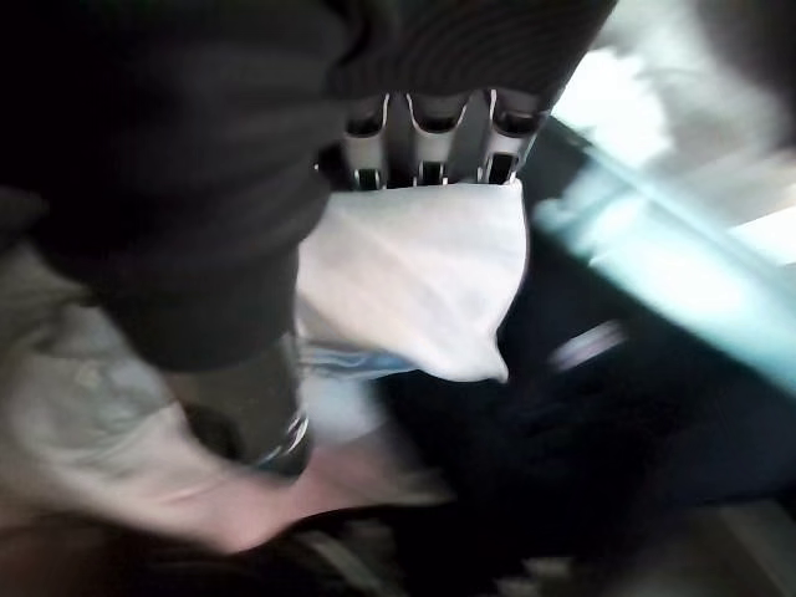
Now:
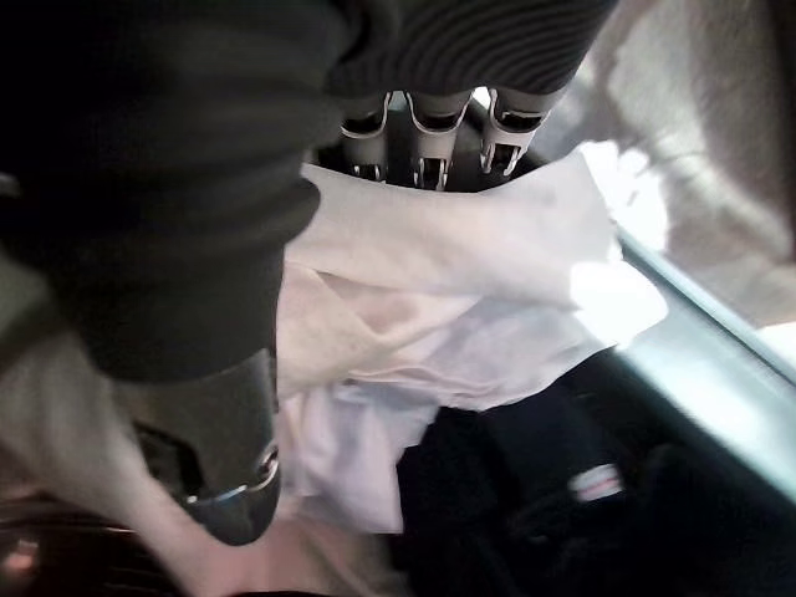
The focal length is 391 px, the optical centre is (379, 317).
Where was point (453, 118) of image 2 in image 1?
on the gripper
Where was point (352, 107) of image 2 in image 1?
on the gripper
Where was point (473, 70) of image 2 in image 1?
on the gripper
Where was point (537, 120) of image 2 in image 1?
on the gripper
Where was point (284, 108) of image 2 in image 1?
on the gripper
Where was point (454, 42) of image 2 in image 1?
on the gripper
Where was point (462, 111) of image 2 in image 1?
on the gripper
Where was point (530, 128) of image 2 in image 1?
on the gripper
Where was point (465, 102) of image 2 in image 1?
on the gripper
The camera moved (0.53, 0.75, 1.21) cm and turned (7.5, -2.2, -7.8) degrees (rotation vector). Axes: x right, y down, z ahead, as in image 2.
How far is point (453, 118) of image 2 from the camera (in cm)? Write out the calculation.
Same point in image 1: it moves with the camera, so can't triangulate
Estimated depth ≈ 11.8 cm
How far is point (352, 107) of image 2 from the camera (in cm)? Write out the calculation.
Same point in image 1: it moves with the camera, so can't triangulate
Estimated depth ≈ 10.3 cm
